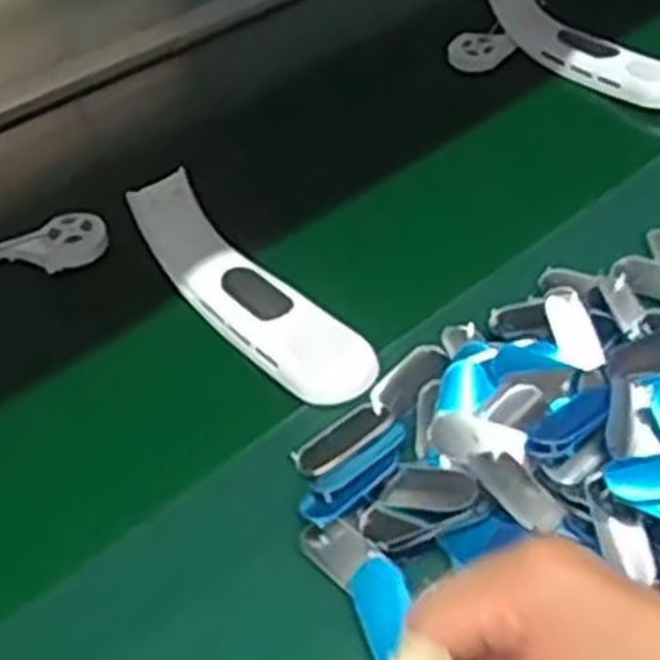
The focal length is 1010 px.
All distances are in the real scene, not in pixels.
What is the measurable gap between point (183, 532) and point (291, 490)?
2.27 inches

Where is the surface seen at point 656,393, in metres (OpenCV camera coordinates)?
(0.170, 0.033, 0.520)

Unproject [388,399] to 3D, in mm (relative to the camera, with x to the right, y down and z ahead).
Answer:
(33, 37, 562)

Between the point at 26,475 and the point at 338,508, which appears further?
the point at 26,475

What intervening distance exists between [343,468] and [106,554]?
12.4 centimetres

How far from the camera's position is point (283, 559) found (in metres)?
0.511

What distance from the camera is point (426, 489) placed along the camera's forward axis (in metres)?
0.518

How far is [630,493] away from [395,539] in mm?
115

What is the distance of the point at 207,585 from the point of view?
0.508 metres

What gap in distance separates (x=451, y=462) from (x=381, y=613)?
3.23 inches

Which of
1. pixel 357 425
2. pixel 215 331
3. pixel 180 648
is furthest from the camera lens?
pixel 215 331

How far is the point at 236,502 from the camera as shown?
1.772ft

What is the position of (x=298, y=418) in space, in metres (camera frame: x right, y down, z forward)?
(-0.016, 0.047, 0.568)

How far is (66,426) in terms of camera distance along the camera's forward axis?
60.8 cm

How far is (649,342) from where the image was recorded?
56.3cm

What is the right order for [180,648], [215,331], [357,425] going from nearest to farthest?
1. [180,648]
2. [357,425]
3. [215,331]

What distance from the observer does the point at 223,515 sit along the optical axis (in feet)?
1.758

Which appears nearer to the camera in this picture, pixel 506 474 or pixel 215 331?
pixel 506 474

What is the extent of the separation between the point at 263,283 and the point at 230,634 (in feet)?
0.718

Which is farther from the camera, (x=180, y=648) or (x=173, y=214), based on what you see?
(x=173, y=214)

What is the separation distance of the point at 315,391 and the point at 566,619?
298 millimetres

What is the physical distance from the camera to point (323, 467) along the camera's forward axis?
541 millimetres

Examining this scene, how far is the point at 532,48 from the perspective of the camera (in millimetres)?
807
